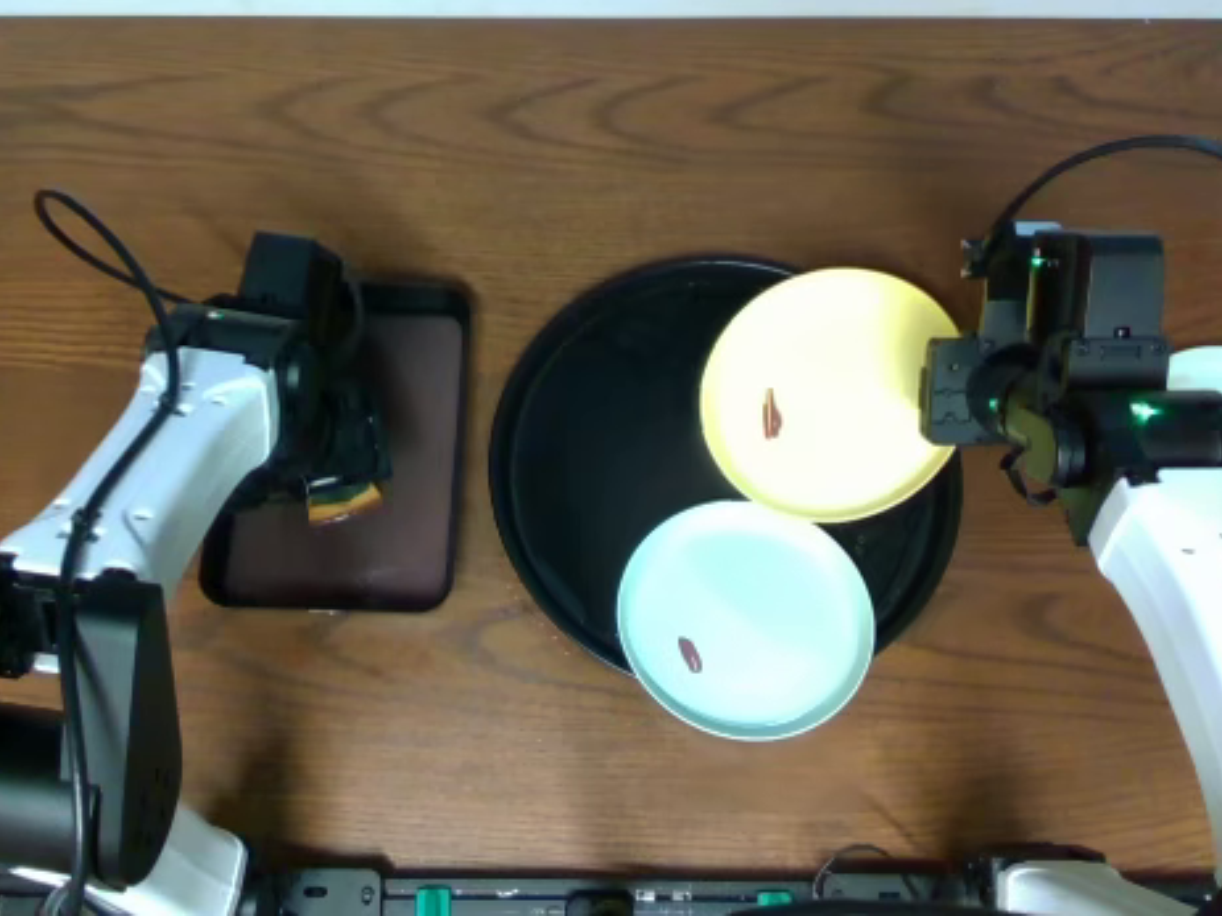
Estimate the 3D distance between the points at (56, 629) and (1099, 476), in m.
0.46
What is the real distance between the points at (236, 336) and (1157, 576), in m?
0.45
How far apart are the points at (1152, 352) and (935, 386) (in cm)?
14.4
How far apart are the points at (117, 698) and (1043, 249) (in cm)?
49.4
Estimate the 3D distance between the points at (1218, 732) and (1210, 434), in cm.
14.4
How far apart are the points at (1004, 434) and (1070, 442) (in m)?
0.13
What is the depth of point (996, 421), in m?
0.69
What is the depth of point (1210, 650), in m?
0.48
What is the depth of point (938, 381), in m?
0.72
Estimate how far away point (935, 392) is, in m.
0.72
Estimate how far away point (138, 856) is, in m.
0.47
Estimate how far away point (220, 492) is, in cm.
57.6
